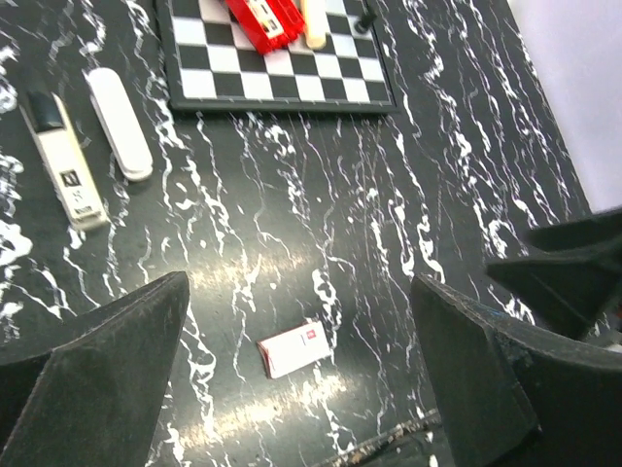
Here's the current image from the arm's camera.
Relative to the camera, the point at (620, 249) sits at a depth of 20.8 centimetres.
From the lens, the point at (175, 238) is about 40.7 centimetres away.
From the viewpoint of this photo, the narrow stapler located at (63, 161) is 34.4 centimetres away.
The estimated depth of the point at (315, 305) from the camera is 44.6 centimetres.
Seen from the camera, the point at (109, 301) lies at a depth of 36.8 centimetres.
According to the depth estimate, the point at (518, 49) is 73.7 centimetres from the camera.
